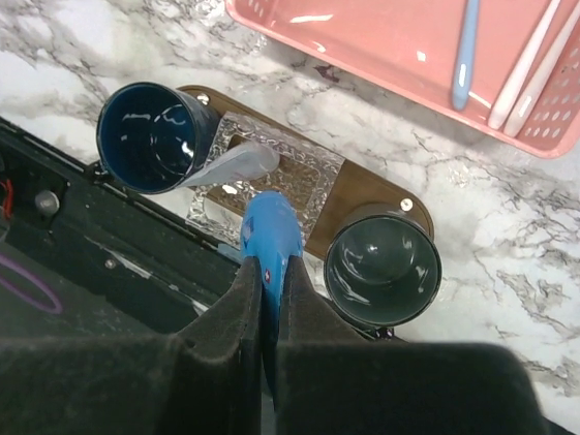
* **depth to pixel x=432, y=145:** 39.7 centimeters
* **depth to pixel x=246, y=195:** 33.3 centimeters
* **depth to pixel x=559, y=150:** 30.3 centimeters
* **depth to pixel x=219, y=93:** 39.6 centimeters
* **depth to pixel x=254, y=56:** 40.8 centimeters
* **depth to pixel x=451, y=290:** 42.2 centimeters
